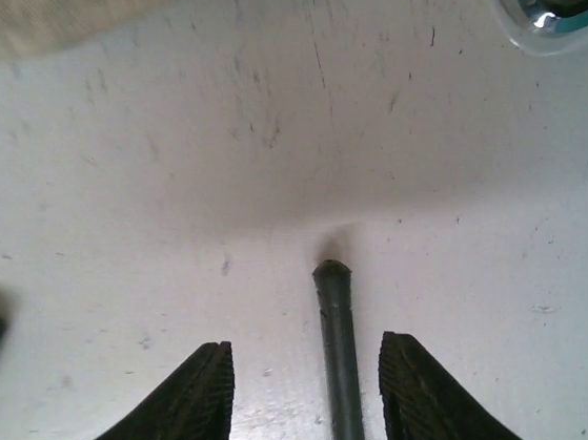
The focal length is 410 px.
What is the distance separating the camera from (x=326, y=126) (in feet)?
0.489

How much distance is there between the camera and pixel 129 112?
143 mm

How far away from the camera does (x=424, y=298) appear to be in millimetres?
156

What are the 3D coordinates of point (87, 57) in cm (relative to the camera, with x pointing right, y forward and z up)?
(-7.2, 14.1, 5.7)

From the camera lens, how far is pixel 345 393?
144 millimetres

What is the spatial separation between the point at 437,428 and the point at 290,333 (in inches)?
3.89

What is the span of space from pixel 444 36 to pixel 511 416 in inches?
5.96

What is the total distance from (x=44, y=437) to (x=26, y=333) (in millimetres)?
38

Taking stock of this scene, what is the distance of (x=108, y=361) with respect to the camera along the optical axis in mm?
147

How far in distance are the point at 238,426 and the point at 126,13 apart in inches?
5.74

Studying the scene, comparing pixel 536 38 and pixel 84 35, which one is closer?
pixel 84 35

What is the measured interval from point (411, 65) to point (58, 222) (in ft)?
0.458

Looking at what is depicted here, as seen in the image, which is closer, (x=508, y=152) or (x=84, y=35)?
(x=84, y=35)

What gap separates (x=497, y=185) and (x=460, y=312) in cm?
5.1

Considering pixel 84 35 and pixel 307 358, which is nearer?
pixel 84 35

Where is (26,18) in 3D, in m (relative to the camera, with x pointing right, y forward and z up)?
(-0.081, 0.122, 0.061)

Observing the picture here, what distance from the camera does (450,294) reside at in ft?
0.515

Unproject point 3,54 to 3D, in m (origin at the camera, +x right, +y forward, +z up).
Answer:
(-0.088, 0.122, 0.050)

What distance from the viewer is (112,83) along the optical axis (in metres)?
0.142

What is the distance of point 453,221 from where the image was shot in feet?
0.510

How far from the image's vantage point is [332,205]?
0.495ft
